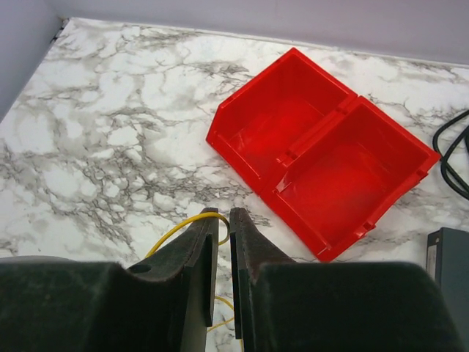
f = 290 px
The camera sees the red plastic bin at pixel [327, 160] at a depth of 42.2 centimetres.
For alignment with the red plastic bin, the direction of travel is right.
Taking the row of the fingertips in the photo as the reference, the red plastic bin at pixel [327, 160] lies above it.
